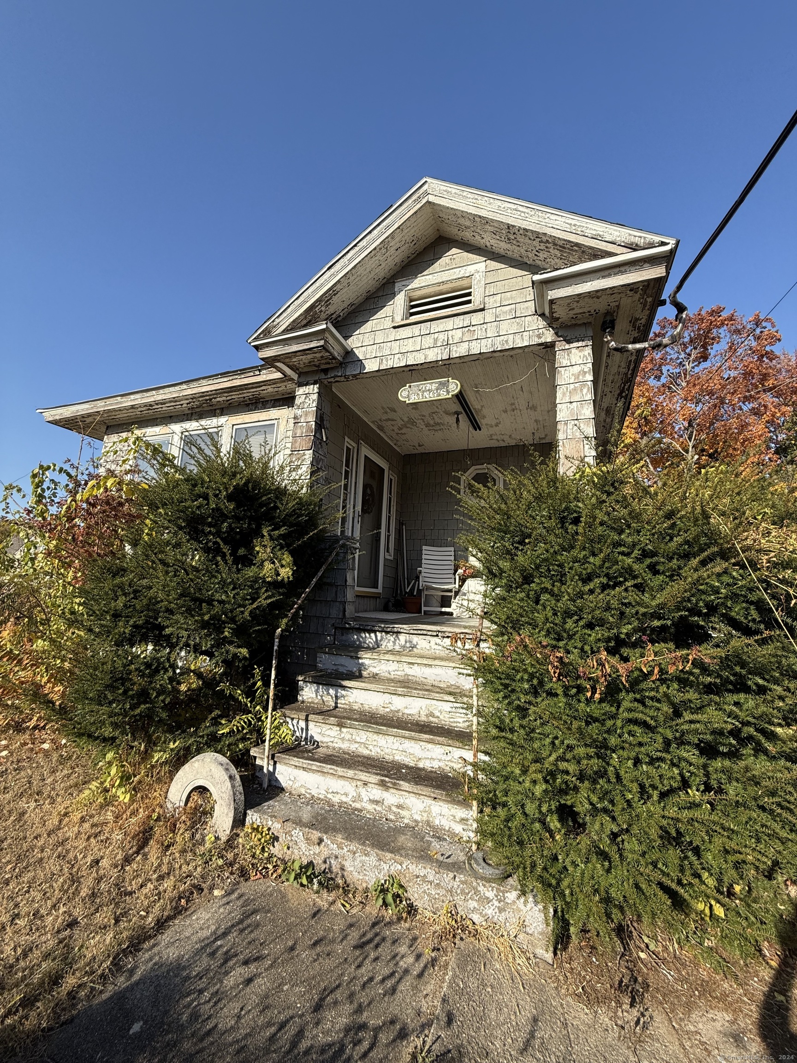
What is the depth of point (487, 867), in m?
2.342
